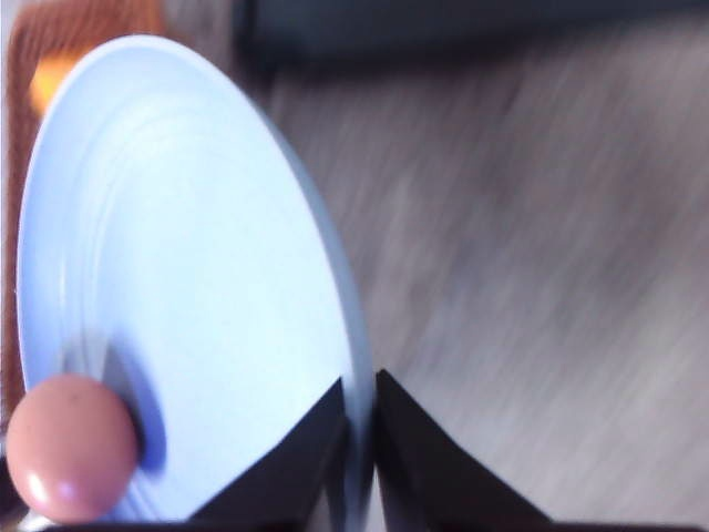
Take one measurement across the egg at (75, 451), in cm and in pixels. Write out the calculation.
Physical size ~ 4.9 cm
Endpoints: (10, 419), (129, 478)
Apparent size = sqrt((129 - 10)**2 + (478 - 419)**2) = 133 px
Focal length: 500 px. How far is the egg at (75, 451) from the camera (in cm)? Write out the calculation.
Distance = focal length * physical size / apparent size = 500 * 4.9 / 133 = 18.4 cm
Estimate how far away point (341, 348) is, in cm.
9.7
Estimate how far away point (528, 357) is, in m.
0.19
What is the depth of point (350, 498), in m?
0.10
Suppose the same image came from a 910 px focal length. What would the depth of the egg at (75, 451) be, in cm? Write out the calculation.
Distance = focal length * physical size / apparent size = 910 * 4.9 / 133 = 33.5 cm
